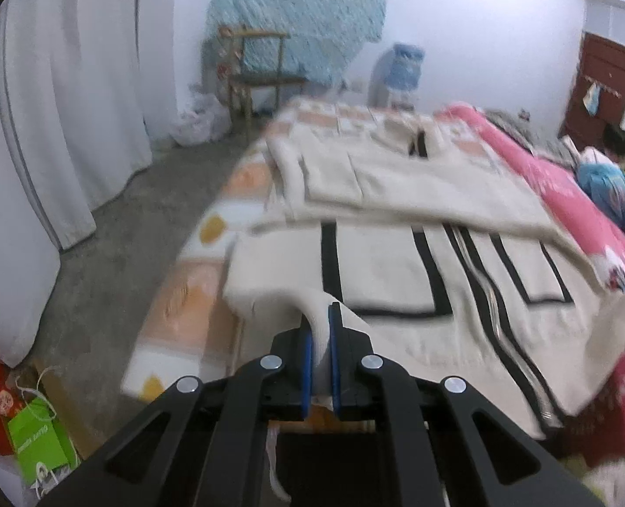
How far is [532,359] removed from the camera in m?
0.177

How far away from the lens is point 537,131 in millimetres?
653

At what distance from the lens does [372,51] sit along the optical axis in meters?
1.610

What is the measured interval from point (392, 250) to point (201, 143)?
1617mm

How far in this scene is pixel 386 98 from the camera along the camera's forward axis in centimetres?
175.7

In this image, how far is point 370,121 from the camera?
594 millimetres

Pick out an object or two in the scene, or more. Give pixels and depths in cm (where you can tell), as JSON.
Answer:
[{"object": "pink blanket", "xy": [581, 194]}, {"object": "bed", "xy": [197, 299], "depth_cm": 21.5}, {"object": "cream jacket", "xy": [407, 273], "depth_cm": 24.6}]

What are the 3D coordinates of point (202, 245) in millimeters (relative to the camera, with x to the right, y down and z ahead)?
(-112, -7, 258)

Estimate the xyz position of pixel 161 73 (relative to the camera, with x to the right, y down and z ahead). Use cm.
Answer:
(-95.9, -110.7, 119.8)

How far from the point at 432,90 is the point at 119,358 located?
2492 mm

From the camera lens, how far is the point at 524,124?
642 mm

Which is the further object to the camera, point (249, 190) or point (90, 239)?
point (90, 239)

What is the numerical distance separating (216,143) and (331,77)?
1042 millimetres

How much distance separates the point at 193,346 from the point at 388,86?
2.153m

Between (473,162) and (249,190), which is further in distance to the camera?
(473,162)

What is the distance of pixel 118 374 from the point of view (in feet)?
1.798

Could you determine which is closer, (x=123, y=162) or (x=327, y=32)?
(x=123, y=162)

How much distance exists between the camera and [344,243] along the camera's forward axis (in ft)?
0.880
